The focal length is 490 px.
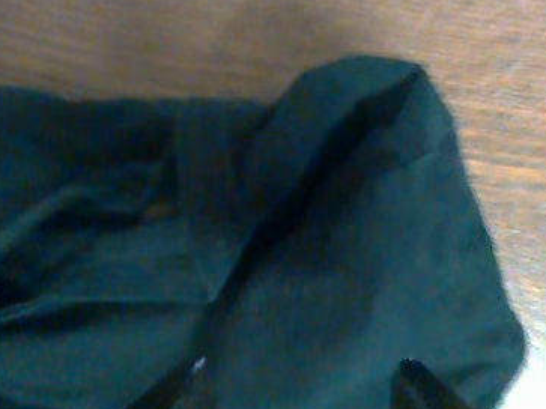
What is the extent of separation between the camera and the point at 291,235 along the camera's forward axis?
6.11 inches

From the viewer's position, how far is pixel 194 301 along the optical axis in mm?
172

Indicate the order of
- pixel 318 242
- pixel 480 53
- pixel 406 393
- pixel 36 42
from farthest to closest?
pixel 36 42, pixel 480 53, pixel 318 242, pixel 406 393

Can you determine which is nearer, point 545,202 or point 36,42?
point 545,202

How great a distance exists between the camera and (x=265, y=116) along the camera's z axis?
0.530 feet

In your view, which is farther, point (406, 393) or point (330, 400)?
point (330, 400)

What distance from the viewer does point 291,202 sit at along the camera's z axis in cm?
15.6

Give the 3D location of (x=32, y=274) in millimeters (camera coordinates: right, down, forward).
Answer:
(-84, 24, 174)

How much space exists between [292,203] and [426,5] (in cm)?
8.9

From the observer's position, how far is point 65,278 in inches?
6.88

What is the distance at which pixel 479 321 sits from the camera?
15.7cm

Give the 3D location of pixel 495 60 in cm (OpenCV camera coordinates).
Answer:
(8.0, -5.1, 17.0)

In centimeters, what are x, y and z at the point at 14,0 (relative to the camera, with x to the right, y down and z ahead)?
(-9.9, -7.8, 19.2)

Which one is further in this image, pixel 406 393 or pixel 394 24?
pixel 394 24

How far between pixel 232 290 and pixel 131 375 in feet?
0.159

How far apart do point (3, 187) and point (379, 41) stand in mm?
145

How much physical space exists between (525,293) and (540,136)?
5.6cm

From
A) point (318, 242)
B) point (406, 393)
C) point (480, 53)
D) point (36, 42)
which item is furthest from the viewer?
point (36, 42)

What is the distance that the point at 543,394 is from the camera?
164 mm

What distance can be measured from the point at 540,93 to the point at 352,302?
10.1 cm

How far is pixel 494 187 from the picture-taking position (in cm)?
16.8

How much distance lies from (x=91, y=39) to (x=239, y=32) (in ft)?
0.187

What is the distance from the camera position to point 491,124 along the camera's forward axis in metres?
0.169
